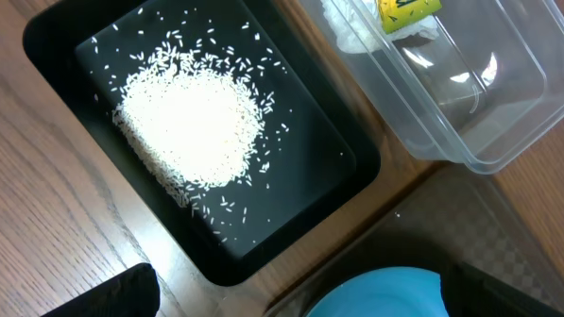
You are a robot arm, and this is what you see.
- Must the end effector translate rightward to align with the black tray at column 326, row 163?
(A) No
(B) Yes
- B
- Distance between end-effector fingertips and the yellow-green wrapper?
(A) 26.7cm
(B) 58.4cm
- A
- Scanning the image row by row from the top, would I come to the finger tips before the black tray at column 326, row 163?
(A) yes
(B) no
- B
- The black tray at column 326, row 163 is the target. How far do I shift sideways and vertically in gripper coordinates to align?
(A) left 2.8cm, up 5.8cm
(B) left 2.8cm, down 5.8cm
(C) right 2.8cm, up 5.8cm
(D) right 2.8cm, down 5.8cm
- D
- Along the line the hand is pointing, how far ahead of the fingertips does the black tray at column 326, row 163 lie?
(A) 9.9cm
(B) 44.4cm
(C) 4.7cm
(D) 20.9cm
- D
